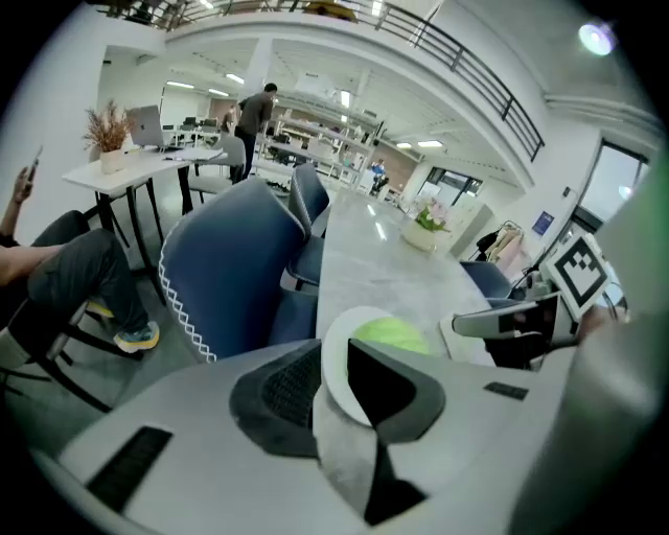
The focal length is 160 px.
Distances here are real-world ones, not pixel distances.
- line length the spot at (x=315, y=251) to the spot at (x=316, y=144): 204 centimeters
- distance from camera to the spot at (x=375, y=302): 27 centimeters
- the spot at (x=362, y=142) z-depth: 207 centimeters
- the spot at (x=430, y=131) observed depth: 288 centimeters
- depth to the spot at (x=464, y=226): 313 centimeters
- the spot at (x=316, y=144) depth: 199 centimeters
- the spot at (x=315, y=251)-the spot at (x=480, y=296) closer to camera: the spot at (x=480, y=296)
